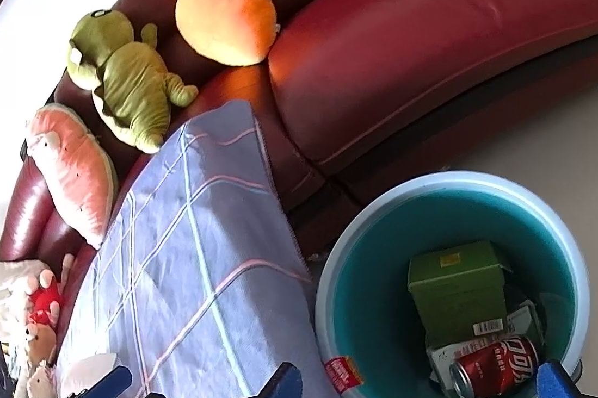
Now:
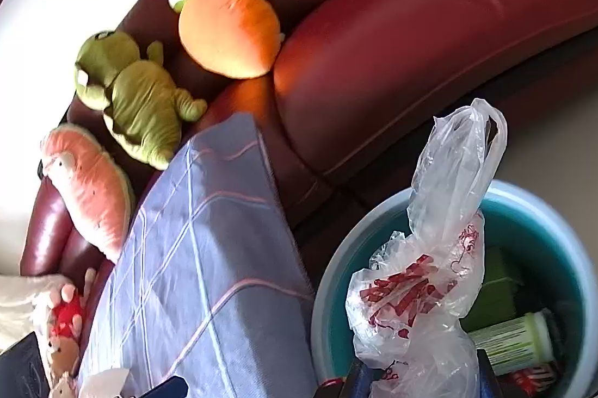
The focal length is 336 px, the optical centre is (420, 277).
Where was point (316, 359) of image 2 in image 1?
[321, 339]
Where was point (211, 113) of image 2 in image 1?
[202, 99]
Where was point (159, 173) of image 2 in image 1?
[147, 157]
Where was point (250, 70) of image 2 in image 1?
[245, 58]
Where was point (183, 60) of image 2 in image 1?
[176, 44]
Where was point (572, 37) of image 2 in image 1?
[562, 46]
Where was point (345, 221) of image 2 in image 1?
[333, 211]
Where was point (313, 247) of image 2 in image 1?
[302, 235]
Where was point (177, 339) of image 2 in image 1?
[174, 320]
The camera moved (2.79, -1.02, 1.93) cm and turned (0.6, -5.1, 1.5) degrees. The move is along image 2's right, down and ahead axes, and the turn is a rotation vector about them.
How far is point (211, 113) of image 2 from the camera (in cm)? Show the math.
Match in image 1: (202, 99)
Lens distortion: too large to triangulate
Depth ≈ 62.9 cm
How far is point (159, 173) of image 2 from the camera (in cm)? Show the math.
Match in image 1: (147, 157)
Lens distortion: too large to triangulate
Depth ≈ 69.1 cm
